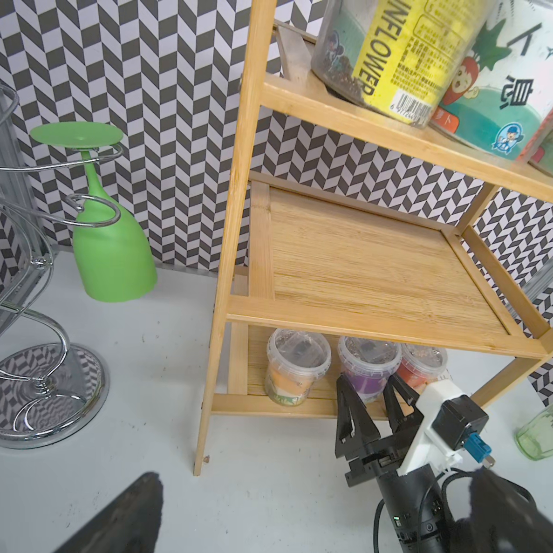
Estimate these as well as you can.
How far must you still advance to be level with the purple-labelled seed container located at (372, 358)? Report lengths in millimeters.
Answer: 234 mm along the approach axis.
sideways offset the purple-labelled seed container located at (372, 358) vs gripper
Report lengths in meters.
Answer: Looks like 0.084 m to the right.
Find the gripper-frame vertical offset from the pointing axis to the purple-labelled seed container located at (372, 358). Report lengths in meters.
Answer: You'd move 0.135 m down.
